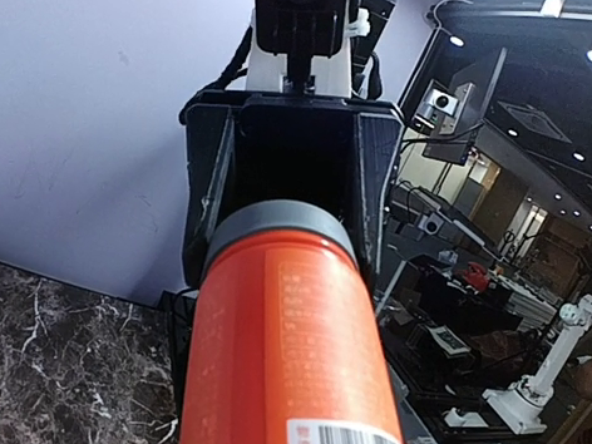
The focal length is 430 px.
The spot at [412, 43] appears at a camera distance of 78 centimetres.
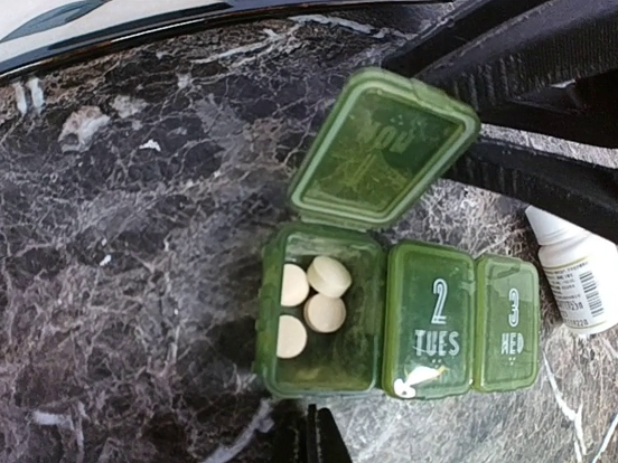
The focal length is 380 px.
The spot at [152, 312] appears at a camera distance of 9 centimetres.
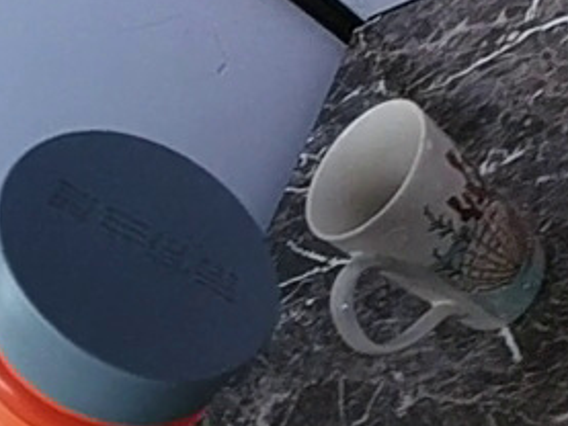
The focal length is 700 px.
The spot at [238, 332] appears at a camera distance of 11 centimetres.
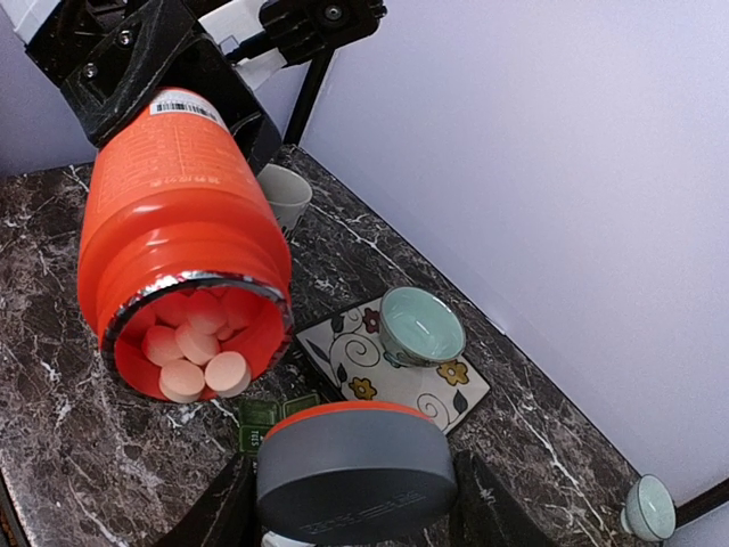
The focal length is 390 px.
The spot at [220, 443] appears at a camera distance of 33 centimetres.
